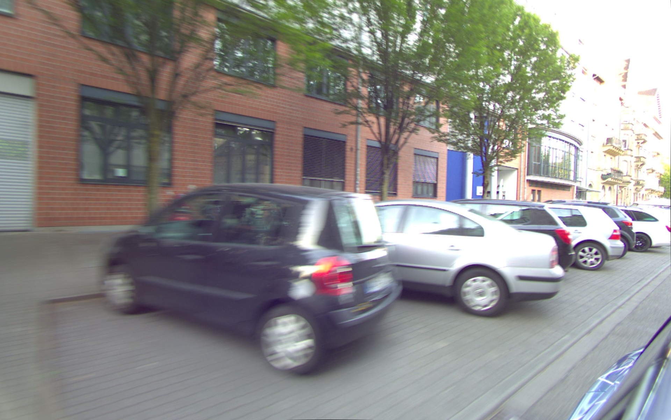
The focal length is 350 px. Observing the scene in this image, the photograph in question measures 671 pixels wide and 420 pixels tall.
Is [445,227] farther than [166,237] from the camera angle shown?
Yes

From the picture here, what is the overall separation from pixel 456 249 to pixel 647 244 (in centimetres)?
1099

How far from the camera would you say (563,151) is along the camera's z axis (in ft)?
101

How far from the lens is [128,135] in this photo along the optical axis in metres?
10.1

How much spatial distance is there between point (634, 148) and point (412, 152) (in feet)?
165

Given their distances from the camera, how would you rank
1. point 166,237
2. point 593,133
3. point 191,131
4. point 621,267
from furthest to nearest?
point 593,133 > point 191,131 > point 621,267 > point 166,237

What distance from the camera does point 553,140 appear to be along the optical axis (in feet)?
96.1

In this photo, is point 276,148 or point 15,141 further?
point 276,148

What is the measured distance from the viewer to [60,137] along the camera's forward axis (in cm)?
896

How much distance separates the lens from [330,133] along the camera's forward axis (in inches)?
582

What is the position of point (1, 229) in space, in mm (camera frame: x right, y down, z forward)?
(-8024, 551, 8462)

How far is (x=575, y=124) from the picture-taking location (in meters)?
35.8

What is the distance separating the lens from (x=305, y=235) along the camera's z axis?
2.97 metres

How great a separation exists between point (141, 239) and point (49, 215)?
7.10 metres

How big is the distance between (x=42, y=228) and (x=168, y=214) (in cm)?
744

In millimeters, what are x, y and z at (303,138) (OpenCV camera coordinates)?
(-1120, -2620, 13935)

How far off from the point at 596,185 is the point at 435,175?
109 ft

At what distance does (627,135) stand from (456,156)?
141ft

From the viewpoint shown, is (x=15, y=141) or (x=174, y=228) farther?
(x=15, y=141)

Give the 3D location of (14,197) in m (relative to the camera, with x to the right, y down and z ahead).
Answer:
(-7.81, -0.20, 8.58)

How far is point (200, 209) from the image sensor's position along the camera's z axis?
3536 mm

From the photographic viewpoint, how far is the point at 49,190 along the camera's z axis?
8.86m

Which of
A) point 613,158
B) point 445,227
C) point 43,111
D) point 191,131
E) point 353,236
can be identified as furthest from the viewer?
point 613,158
